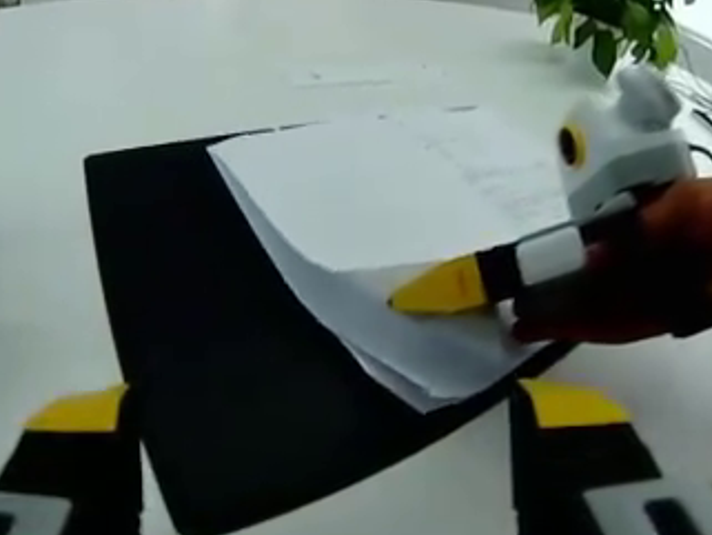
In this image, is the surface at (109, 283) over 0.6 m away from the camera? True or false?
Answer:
False
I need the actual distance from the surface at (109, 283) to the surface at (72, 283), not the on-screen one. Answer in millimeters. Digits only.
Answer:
25
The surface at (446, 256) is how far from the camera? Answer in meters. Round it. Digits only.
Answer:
0.33
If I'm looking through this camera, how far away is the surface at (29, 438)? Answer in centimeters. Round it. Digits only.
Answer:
7
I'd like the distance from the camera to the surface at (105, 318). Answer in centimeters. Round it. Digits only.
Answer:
24
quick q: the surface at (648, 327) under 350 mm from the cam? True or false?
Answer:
True
